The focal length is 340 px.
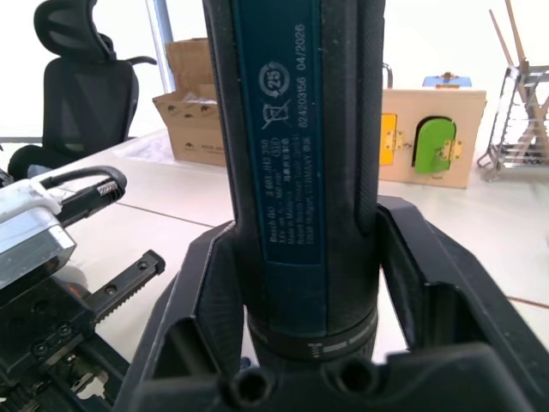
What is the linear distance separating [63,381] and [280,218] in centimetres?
14.2

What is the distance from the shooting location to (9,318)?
0.140 meters

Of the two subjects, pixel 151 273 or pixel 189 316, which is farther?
pixel 151 273

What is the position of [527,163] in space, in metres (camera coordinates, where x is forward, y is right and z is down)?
(0.425, 0.326, -0.058)

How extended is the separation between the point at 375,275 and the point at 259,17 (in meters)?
0.064

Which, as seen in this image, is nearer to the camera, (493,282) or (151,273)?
(493,282)

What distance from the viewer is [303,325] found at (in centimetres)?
8.4

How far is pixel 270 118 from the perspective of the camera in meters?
0.065

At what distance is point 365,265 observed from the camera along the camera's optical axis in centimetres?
8.0

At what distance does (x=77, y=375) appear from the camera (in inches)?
6.03

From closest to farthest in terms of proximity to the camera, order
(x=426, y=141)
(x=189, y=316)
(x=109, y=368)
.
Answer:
(x=189, y=316), (x=109, y=368), (x=426, y=141)

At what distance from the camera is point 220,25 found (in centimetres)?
6.3

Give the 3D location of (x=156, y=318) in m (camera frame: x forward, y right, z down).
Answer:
(0.064, -0.023, 0.021)

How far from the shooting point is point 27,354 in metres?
0.138

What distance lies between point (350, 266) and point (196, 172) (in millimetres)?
504

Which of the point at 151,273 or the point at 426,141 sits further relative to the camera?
the point at 426,141

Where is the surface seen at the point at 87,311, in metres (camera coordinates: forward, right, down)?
(0.155, -0.089, 0.048)

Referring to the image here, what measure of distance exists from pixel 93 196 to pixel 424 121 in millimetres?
380

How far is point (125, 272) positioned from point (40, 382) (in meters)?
0.069

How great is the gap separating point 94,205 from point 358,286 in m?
0.158

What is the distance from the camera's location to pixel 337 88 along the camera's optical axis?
62mm

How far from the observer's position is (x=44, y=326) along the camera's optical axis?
0.144 metres

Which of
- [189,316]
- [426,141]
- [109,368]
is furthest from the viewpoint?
[426,141]
